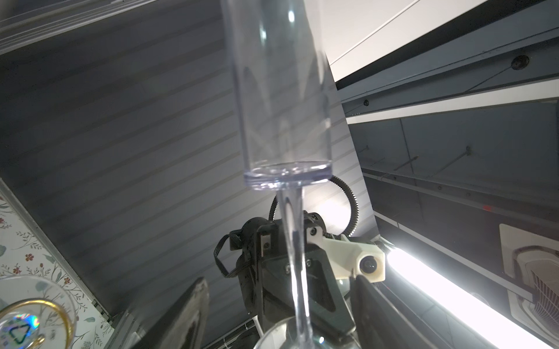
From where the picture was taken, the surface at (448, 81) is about 199.1 centimeters away.
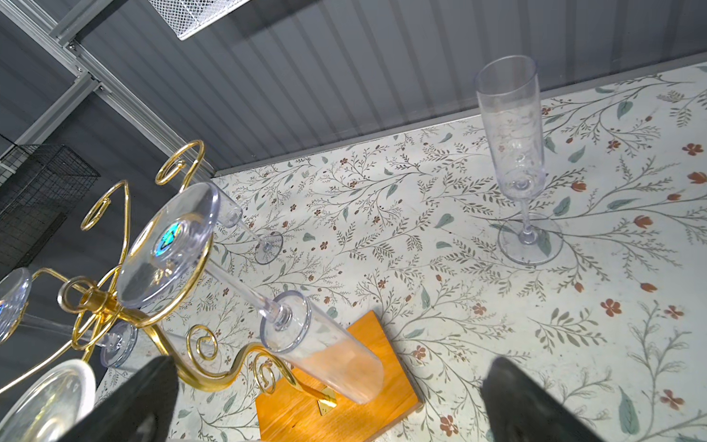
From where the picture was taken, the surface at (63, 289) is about 19.5 centimeters away.
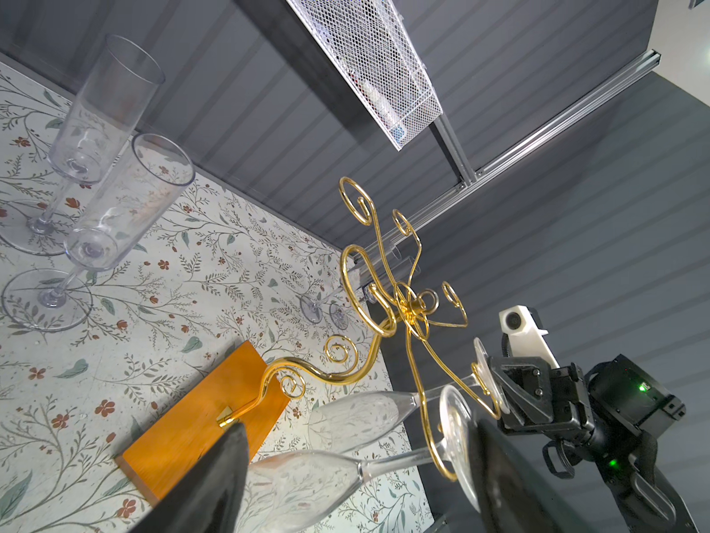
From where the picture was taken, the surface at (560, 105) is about 79.2 centimeters away.
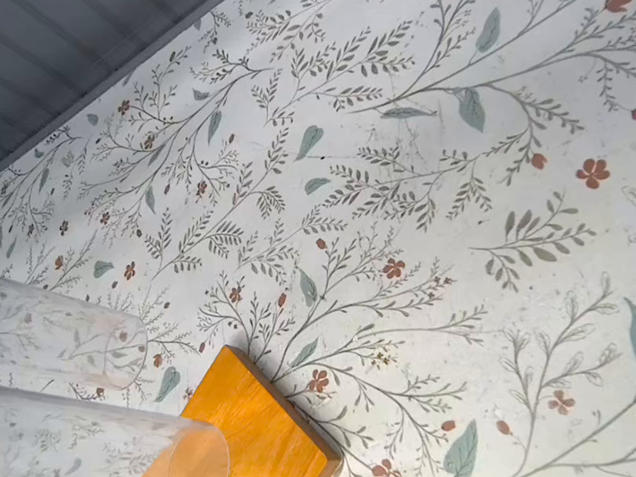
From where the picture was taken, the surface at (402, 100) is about 40.4 centimeters away.
